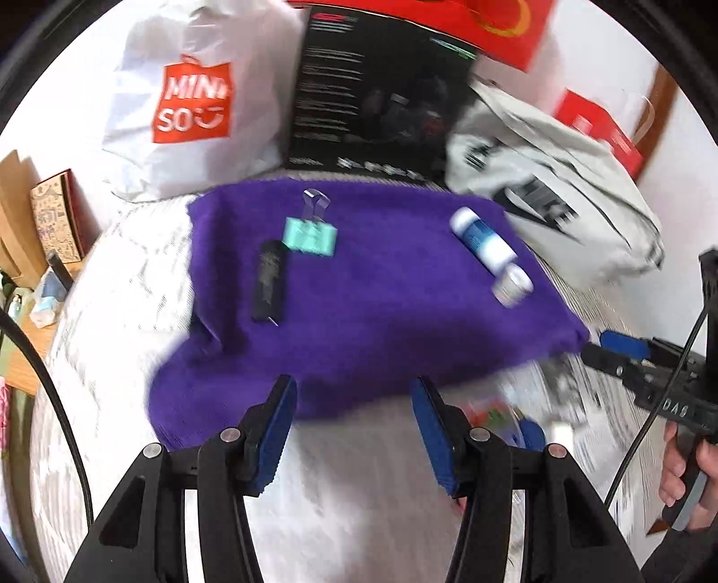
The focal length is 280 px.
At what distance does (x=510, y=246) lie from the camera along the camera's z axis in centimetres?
28.1

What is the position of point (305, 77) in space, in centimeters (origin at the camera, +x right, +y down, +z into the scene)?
(-5.5, -26.5, 22.4)

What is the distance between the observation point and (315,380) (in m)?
0.172

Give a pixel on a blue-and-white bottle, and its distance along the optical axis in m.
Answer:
[483,240], 0.263 m

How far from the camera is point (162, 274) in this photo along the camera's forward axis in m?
0.203

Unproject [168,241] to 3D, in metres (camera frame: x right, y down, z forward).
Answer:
(-0.186, -0.071, 0.225)

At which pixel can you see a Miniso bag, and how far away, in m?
(193,103), 0.165 m

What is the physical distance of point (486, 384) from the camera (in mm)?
199

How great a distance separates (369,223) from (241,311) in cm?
16.2

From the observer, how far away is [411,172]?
0.352 metres

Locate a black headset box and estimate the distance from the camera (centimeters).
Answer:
(382, 90), 24.7 centimeters

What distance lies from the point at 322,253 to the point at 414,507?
0.211 metres

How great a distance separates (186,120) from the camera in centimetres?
17.6

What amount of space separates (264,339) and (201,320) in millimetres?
47

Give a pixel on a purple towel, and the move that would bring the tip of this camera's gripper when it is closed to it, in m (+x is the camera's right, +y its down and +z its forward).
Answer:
(382, 292), offset (0.023, -0.050, 0.097)

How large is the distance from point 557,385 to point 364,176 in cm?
35.2

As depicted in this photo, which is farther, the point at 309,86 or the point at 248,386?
the point at 309,86

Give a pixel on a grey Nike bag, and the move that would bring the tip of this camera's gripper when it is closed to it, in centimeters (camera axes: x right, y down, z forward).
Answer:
(561, 197), offset (27.3, -18.4, 13.3)

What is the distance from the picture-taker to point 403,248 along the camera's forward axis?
0.267 m

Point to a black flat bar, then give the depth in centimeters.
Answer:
(269,283), 19.9 centimeters

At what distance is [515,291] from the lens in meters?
0.235

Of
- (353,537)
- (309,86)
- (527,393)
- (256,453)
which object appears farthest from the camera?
(309,86)

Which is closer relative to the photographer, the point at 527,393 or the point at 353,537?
the point at 353,537
